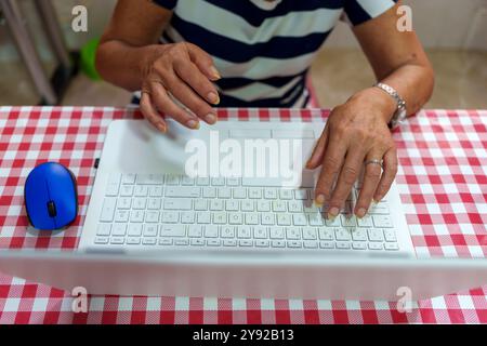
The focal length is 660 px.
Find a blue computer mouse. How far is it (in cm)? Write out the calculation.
Position in the image: (51, 197)
Endpoints: (50, 162), (52, 229)
Apparent span = sqrt((52 - 50)**2 + (229 - 162)**2) = 67 px
Actual span ~ 7.9 cm
Distance from the camera = focal length * actual span / apparent span = 660 * 7.9 / 67 = 77.8 cm
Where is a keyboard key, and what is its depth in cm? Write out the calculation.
Position in the image: (183, 191)
Endpoints: (166, 190), (199, 193)
Apparent span = sqrt((199 - 166)**2 + (193 - 190)**2) = 33 px
Actual span ~ 4.1 cm
Distance from the camera = focal length * actual span / apparent span = 660 * 4.1 / 33 = 82.0 cm
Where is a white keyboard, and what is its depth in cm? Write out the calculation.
Position in the image: (232, 216)
Endpoints: (102, 208), (394, 229)
Apparent span = sqrt((394 - 102)**2 + (229 - 208)**2) = 293 px
Actual span ~ 34.4 cm
Distance from the camera = focal length * actual span / apparent span = 660 * 34.4 / 293 = 77.5 cm
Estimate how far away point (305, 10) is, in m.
0.914
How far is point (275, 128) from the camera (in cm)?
87.7
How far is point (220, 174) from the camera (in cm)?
82.3
